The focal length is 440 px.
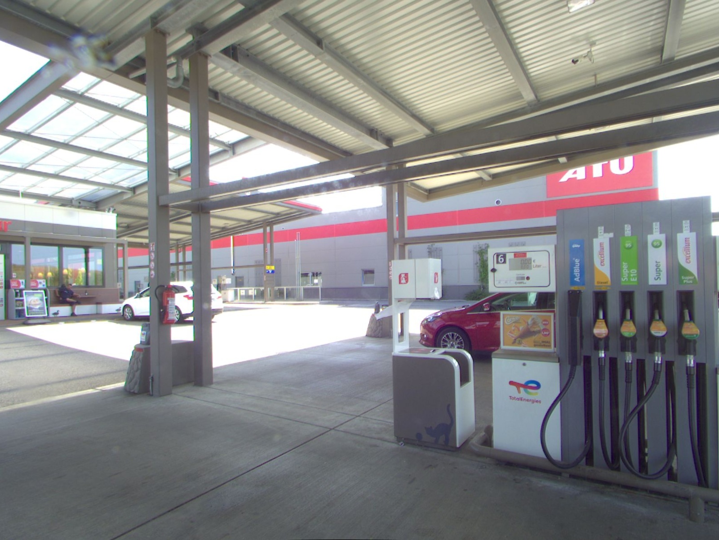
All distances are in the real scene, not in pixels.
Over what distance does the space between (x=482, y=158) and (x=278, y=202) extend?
268cm

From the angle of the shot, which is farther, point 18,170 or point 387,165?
point 18,170

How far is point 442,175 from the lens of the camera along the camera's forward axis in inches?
181

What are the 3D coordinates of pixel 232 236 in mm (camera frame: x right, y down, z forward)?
(-12434, -3101, 42685)

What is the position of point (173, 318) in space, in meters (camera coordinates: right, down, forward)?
(-2.44, 0.61, 5.68)

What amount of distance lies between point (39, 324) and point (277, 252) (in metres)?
25.7

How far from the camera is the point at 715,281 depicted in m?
2.99

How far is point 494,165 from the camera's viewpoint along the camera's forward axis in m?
4.20

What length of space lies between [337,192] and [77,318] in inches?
621

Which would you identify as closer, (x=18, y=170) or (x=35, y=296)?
(x=18, y=170)

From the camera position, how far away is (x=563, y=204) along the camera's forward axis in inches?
1104

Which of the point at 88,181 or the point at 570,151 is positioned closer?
the point at 570,151

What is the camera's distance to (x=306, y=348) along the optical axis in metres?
10.0

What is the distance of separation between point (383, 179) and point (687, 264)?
2745 mm

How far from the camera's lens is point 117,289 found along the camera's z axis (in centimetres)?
1969

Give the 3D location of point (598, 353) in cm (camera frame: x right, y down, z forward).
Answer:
(173, 58, 327)

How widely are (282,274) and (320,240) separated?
5.02m

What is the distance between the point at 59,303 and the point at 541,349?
752 inches

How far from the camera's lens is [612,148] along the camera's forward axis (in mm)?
3801

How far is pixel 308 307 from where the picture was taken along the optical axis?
84.3 ft

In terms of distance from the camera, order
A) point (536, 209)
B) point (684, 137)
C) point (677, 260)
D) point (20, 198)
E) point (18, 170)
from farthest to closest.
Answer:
point (536, 209), point (20, 198), point (18, 170), point (684, 137), point (677, 260)

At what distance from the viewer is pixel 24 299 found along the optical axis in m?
16.3

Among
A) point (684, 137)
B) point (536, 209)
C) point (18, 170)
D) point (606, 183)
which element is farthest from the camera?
point (536, 209)
